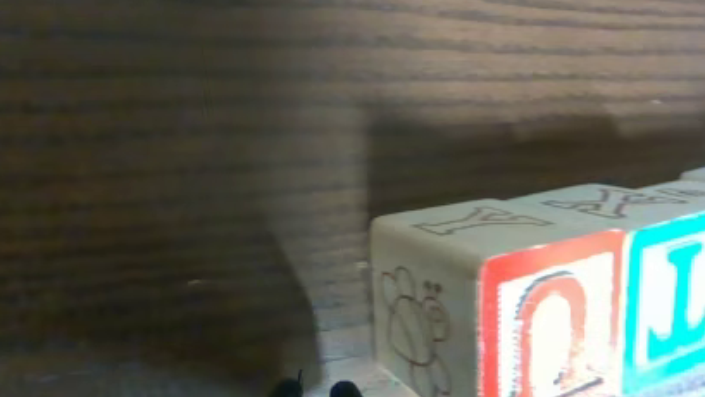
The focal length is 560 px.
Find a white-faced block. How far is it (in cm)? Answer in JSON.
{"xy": [493, 277], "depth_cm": 7.7}
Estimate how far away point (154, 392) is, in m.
0.089
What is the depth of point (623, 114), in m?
0.126
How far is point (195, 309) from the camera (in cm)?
9.0
